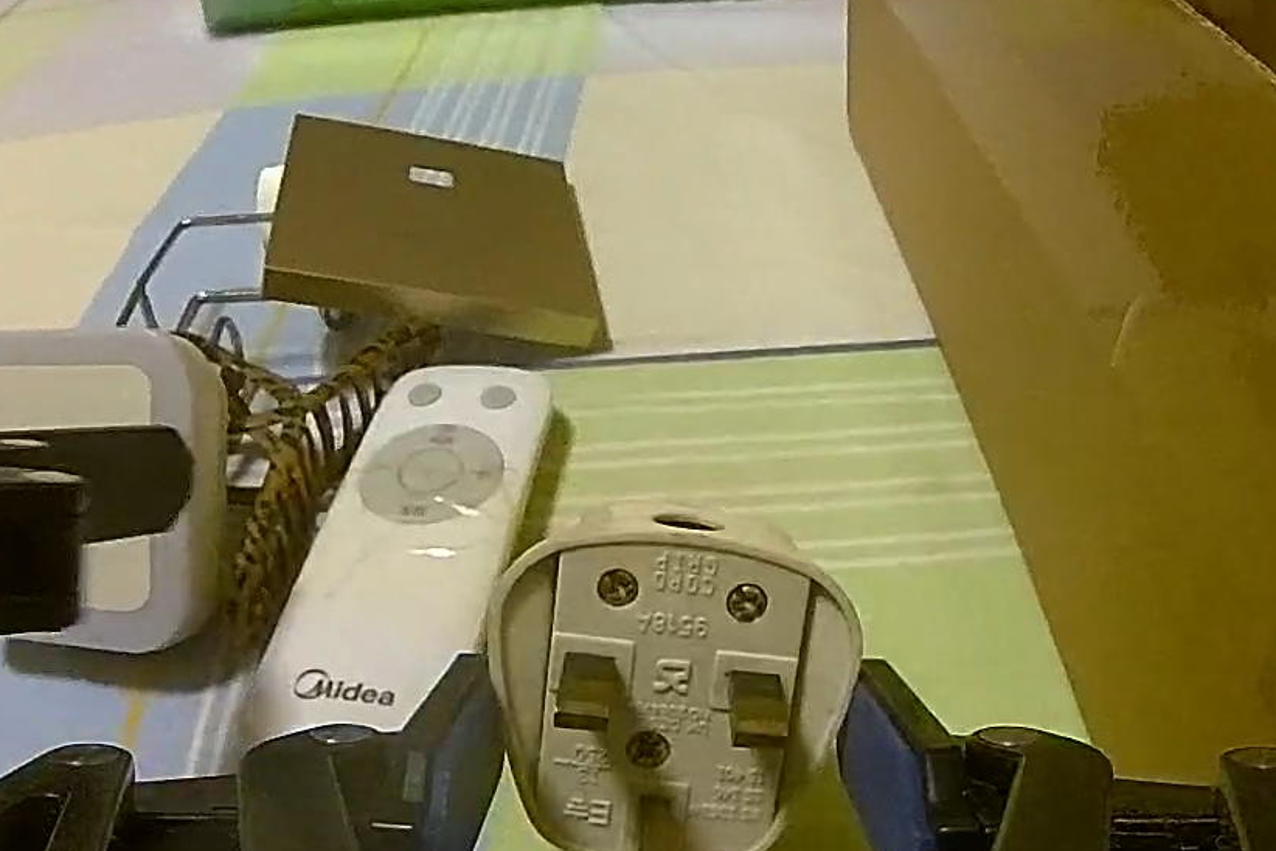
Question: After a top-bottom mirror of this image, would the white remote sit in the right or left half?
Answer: left

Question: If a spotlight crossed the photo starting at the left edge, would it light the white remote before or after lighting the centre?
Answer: before

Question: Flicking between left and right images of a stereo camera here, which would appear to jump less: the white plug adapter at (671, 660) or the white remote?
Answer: the white remote

